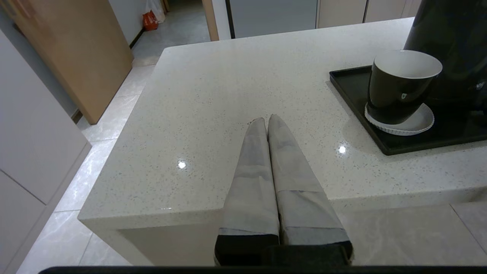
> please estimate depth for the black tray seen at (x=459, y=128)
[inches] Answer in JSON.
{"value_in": 15.4}
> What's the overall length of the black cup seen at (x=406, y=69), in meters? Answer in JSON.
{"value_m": 0.118}
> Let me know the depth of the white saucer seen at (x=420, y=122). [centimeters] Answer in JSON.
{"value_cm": 40.2}
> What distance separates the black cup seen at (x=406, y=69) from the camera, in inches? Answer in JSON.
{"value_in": 15.2}
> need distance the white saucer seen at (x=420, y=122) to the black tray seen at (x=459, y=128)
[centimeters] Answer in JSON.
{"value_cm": 5.7}
